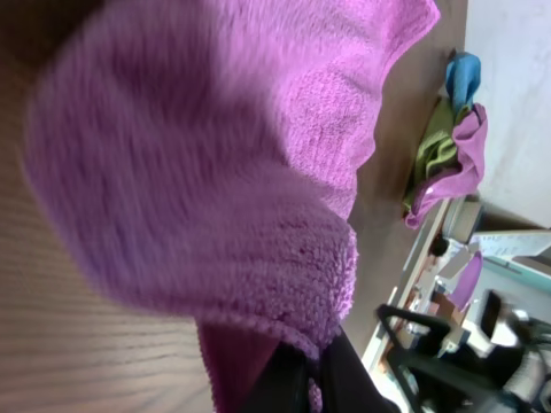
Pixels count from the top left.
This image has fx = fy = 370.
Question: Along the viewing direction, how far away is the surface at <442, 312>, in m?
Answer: Roughly 1.872m.

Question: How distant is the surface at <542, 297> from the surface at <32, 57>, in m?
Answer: That's roughly 3.441m.

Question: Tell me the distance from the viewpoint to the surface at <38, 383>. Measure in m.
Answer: About 0.164m.

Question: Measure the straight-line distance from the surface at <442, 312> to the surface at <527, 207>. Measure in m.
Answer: It's about 0.850m.

